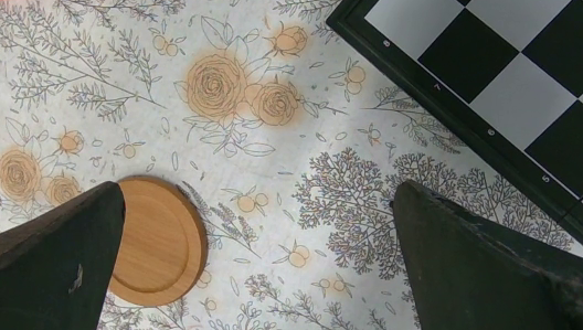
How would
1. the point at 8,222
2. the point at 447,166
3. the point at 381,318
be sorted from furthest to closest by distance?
1. the point at 8,222
2. the point at 381,318
3. the point at 447,166

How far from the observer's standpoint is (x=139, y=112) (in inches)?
12.41

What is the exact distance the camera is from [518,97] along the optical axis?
0.25m

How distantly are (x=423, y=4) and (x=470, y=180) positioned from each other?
0.10 meters

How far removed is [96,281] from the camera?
0.12 m

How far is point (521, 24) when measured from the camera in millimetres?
240

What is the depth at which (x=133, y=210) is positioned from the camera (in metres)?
0.32

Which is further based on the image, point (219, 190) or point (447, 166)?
point (219, 190)

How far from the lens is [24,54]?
327 millimetres

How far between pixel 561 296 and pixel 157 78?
0.919 feet

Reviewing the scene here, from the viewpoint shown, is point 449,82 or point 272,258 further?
point 272,258

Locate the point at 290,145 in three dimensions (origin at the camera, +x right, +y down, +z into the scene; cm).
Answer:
(-0.1, -1.3, 29.7)

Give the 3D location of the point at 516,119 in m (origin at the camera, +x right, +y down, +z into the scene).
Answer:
(0.114, -0.023, 0.249)

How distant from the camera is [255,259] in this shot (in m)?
0.32

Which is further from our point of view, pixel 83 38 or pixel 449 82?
pixel 83 38

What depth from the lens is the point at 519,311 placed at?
81mm

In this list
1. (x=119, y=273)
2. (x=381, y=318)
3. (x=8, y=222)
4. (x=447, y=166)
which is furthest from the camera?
(x=8, y=222)

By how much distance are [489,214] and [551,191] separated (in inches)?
1.49

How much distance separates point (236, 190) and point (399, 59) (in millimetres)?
130

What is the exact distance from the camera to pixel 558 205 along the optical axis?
0.25 m

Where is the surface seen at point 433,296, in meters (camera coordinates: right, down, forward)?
(0.034, 0.032, 0.121)

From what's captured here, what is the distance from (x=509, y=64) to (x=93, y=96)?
259mm

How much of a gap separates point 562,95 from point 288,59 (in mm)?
147
